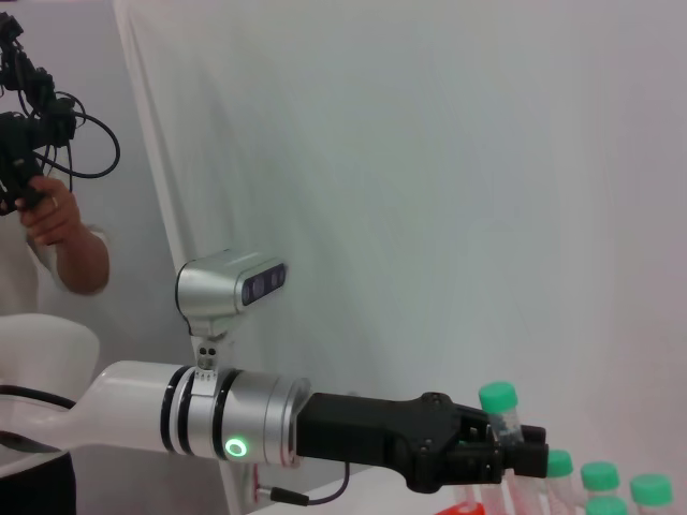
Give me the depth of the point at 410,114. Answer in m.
0.792m
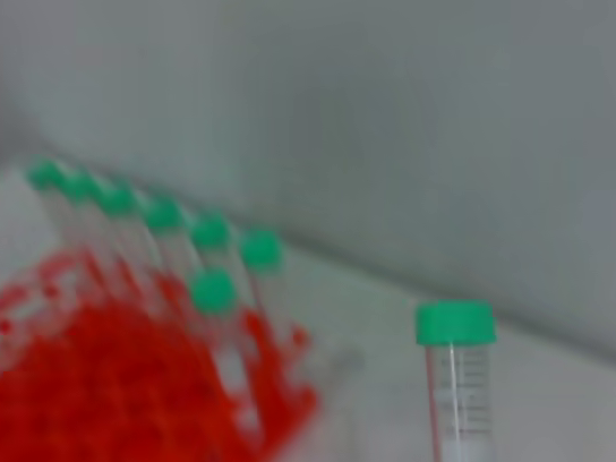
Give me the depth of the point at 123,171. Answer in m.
0.705m
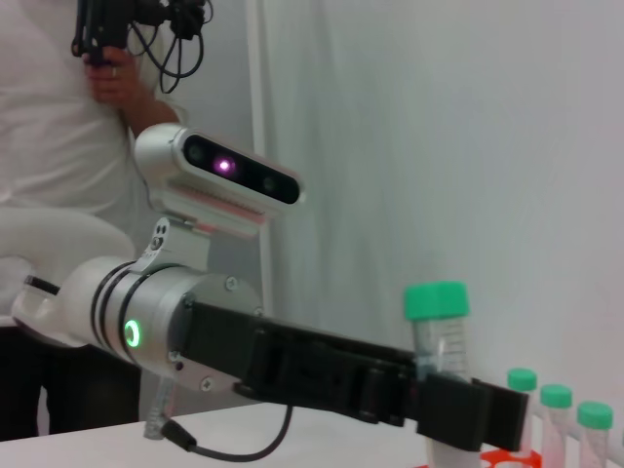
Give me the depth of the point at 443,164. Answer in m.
0.859m
